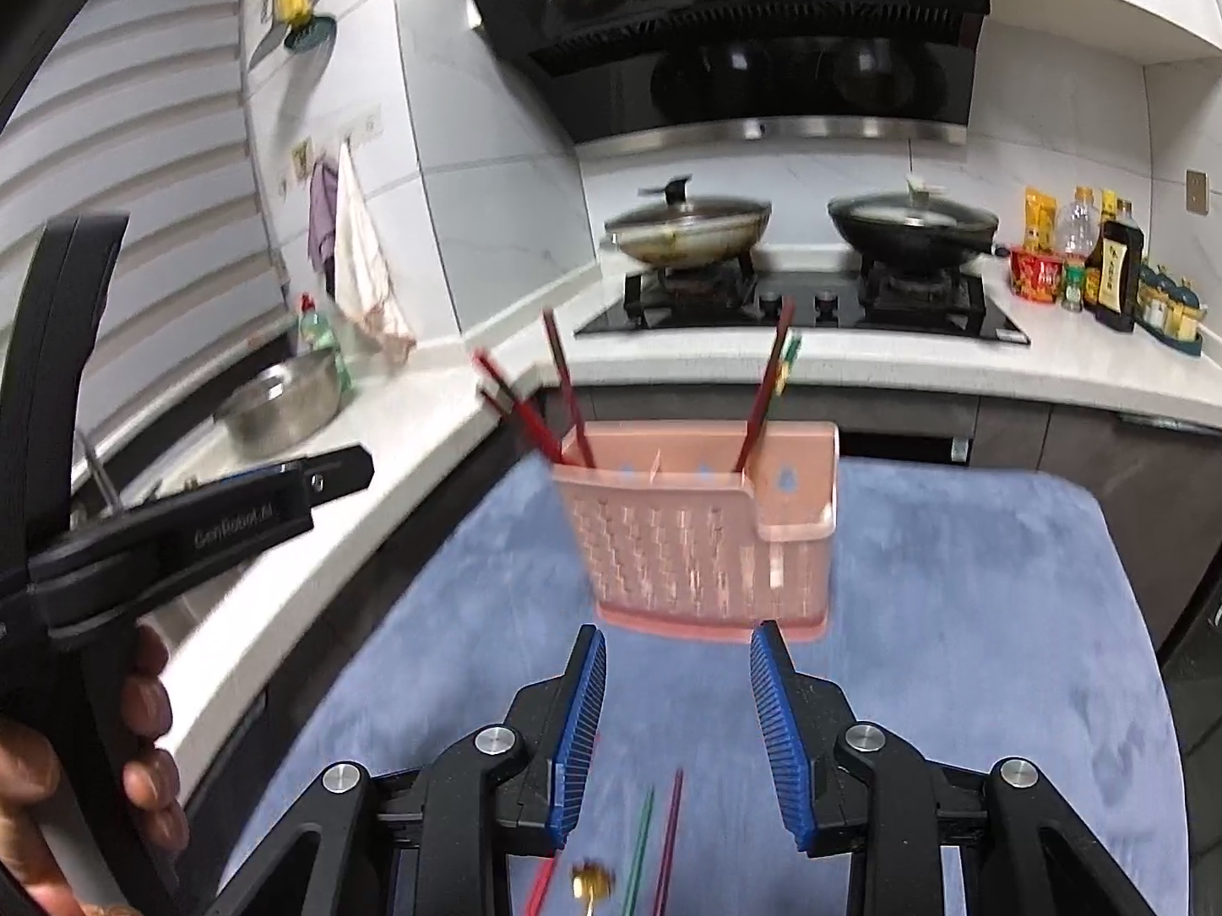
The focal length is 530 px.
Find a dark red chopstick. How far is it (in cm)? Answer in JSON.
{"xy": [549, 319], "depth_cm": 35.9}
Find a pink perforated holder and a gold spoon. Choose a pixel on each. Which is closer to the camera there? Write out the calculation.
Pink perforated holder: pixel (690, 548), depth ~ 34.4 cm
Gold spoon: pixel (591, 883), depth ~ 24.4 cm
Comparison: 24.4 < 34.4
Closer to the camera: gold spoon
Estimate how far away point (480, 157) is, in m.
0.76
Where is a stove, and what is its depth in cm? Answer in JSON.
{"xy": [723, 296], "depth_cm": 91.6}
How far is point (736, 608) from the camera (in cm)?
37.4
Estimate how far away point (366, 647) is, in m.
0.43
